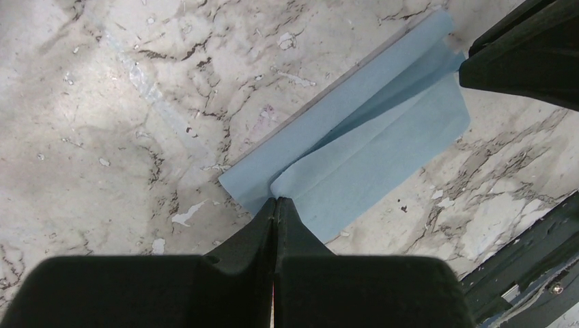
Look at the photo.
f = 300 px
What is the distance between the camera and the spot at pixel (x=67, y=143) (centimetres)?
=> I'd estimate 13 centimetres.
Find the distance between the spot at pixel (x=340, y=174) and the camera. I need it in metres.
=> Depth: 0.16 metres.
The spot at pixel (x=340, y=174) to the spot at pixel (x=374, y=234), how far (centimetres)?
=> approx 5 centimetres
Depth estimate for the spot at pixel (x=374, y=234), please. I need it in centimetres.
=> Approximately 19 centimetres.
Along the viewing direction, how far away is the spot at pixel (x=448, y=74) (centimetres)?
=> Approximately 16 centimetres.
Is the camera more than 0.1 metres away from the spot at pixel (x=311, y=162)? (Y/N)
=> Y.
